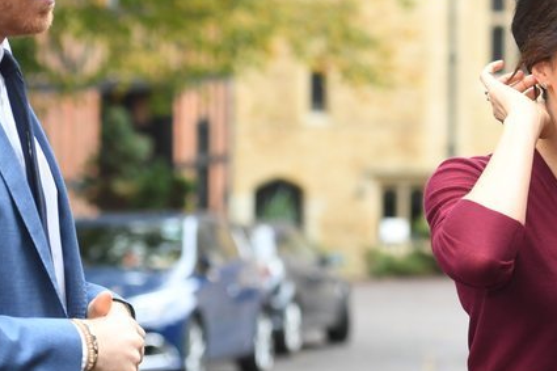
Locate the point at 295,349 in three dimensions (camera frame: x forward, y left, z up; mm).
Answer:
(20462, -197, -1879)

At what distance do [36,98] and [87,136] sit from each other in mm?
9526

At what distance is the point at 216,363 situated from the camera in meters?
18.6

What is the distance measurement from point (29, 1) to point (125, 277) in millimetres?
12734

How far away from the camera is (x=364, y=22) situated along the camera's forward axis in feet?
127

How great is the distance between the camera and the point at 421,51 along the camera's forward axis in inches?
1710

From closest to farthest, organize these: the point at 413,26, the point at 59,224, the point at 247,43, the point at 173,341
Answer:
1. the point at 59,224
2. the point at 173,341
3. the point at 247,43
4. the point at 413,26

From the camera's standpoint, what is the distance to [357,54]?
2195cm

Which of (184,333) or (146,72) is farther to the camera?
(146,72)

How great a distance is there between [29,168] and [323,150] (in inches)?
1591

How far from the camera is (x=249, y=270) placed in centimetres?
1797

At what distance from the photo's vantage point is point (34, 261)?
2.94 m

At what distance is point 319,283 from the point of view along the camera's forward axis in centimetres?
2139

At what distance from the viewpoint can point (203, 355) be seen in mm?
16105

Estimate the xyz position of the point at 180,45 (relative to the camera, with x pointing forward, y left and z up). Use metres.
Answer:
(17.95, 0.99, 1.42)

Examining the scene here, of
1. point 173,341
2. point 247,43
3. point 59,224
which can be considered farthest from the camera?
point 247,43

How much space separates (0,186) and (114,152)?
2193cm

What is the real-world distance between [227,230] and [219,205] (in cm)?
2087

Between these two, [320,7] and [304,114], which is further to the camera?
[304,114]

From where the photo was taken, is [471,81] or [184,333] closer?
[184,333]

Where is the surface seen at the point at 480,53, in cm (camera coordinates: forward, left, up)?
(4379, -499, 327)

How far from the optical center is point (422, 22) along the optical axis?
43353 mm

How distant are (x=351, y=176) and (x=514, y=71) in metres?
39.7
